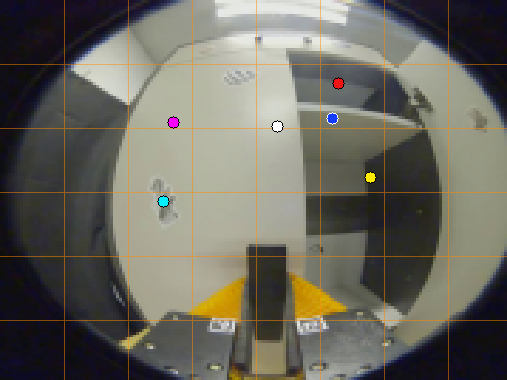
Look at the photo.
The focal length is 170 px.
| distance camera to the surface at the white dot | 156 millimetres |
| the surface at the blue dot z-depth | 197 millimetres |
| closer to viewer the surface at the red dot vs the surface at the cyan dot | the surface at the cyan dot |
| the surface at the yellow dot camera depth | 378 millimetres |
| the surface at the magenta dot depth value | 173 millimetres |
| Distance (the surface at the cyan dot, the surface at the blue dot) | 243 millimetres |
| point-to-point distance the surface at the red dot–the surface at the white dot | 286 millimetres |
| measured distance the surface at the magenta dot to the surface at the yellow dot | 464 millimetres |
